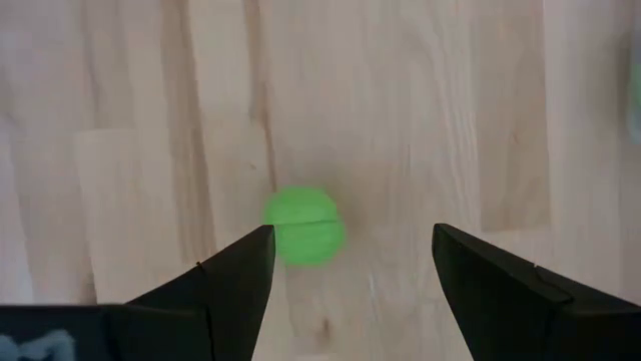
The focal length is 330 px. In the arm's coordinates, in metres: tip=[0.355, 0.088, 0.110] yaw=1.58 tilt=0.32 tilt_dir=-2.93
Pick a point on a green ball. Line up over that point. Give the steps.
Green ball: at (301, 212)
Where the gripper would land: (346, 200)
Gap right in the image ≈ -0.027 m
Gap up in the image ≈ -0.003 m
Image right, in the arm's axes = (cos(yaw), sin(yaw)) = (cos(1.58), sin(1.58)) = (-0.009, 1.000)
Image up, in the arm's axes = (-sin(yaw), cos(yaw)) = (-1.000, -0.009)
Move = gap right · image right + gap up · image up = -0.027 · (-0.009, 1.000) + (-0.003) · (-1.000, -0.009) = (0.003, -0.027) m
New position = tip + move = (0.355, 0.088) + (0.003, -0.027) = (0.358, 0.061) m
Distance to move = √(0.003² + (-0.027)²) = 0.027 m
Lined up already (within 0.02 m)? 0.027 ≥ 0.02, so no
